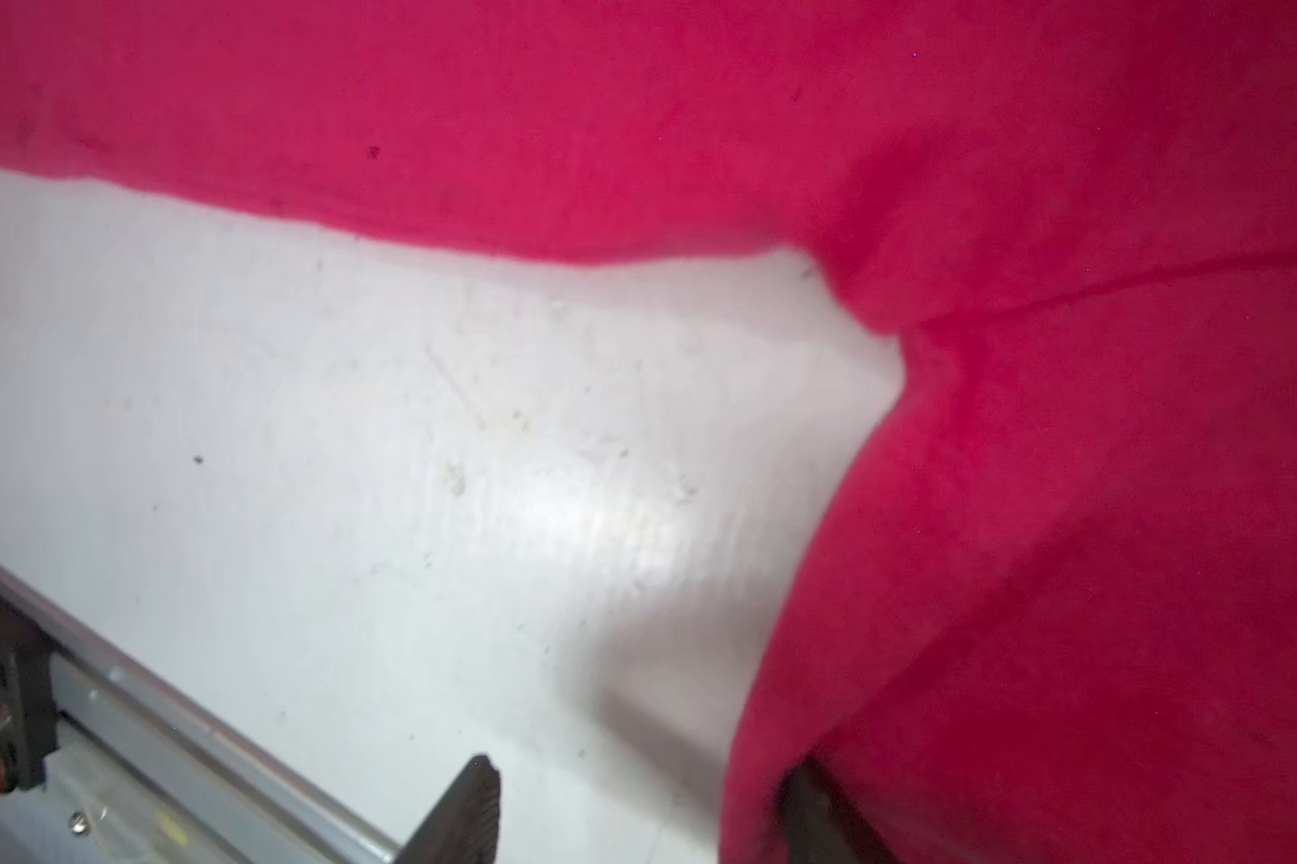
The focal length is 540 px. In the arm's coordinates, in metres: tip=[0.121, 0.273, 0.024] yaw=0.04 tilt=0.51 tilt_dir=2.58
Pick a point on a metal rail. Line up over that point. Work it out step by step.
Metal rail: at (188, 722)
Where the gripper would land: (663, 733)
Gap right in the image: about -0.169 m
Gap up in the image: about -0.042 m, ignoring height (the point only appears above the landing spot because of the viewpoint)
Image right, in the arm's axes = (cos(yaw), sin(yaw)) = (cos(0.04), sin(0.04)) = (0.999, 0.040)
Image up, in the arm's axes = (-sin(yaw), cos(yaw)) = (-0.040, 0.999)
Move = gap right * image right + gap up * image up = -0.169 * (0.999, 0.040) + (-0.042) * (-0.040, 0.999) = (-0.167, -0.049) m
New position = tip + move = (0.121, 0.273) + (-0.167, -0.049) = (-0.046, 0.224) m
Length of the move = sqrt((-0.167)^2 + (-0.049)^2) = 0.174 m
Lined up before the move (within 0.02 m)? 0.174 >= 0.02, so no
